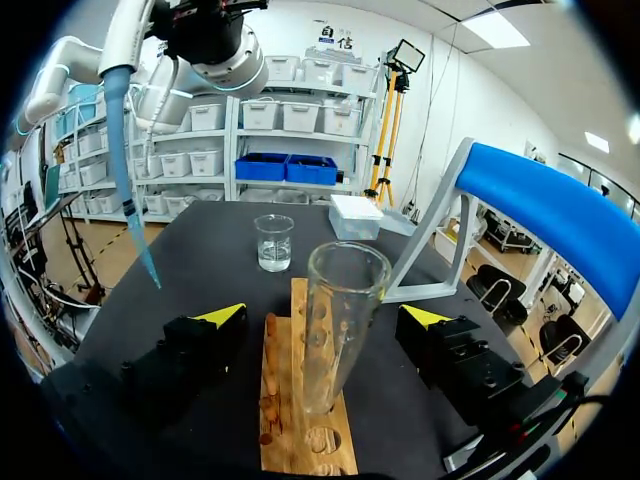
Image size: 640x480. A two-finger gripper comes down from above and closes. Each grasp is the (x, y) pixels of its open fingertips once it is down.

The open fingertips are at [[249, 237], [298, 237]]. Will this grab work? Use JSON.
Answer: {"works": true}

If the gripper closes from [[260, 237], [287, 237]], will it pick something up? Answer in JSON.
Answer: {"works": false, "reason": "too_narrow"}

